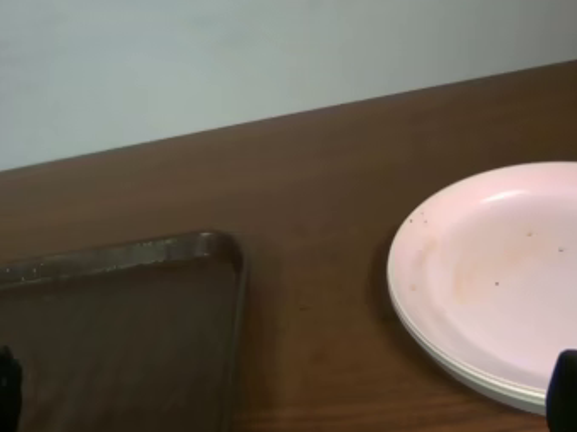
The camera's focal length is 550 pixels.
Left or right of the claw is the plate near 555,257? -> For the plate near 555,257, it's right.
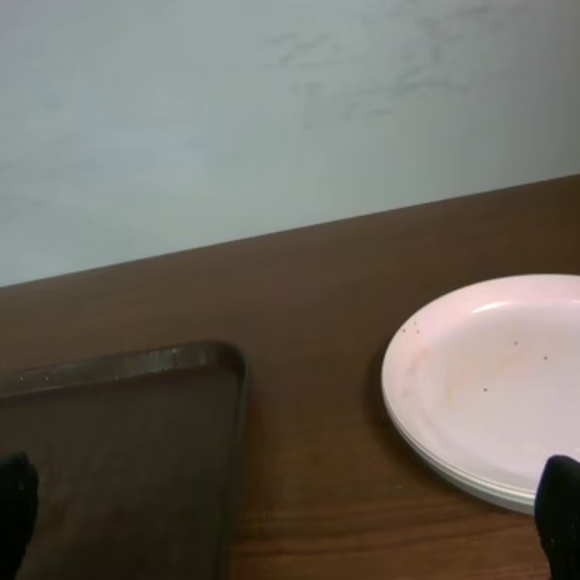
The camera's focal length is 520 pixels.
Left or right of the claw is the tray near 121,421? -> For the tray near 121,421, it's left.
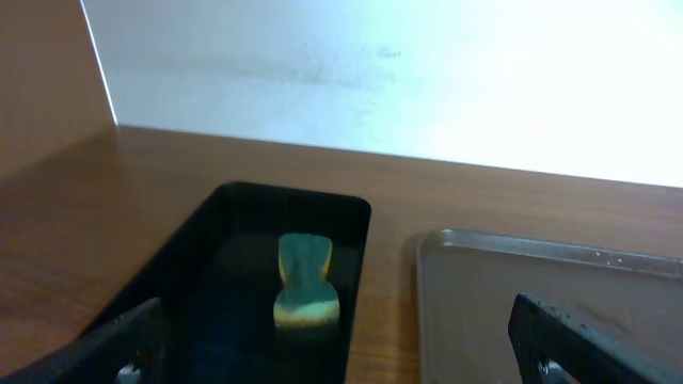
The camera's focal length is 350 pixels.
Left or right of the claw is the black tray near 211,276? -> For the black tray near 211,276, it's left.
